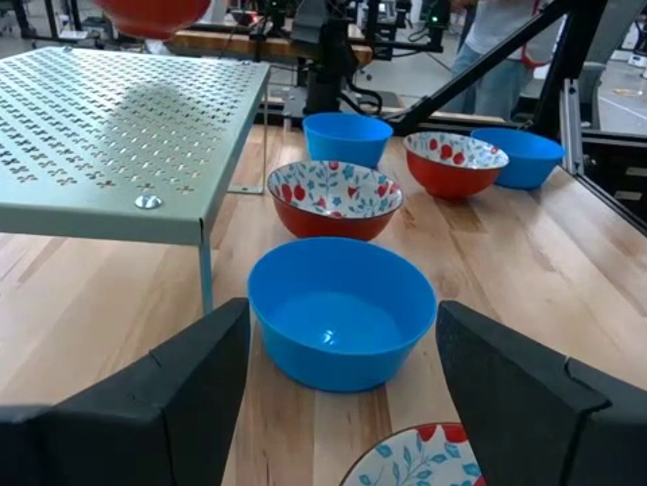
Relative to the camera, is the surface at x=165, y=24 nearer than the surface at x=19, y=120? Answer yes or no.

no

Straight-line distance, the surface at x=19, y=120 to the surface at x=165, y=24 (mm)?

Estimated: 152 millimeters.

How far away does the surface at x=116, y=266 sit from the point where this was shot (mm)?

Roughly 363 millimeters from the viewpoint.

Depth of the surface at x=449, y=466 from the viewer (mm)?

Around 207 millimeters.

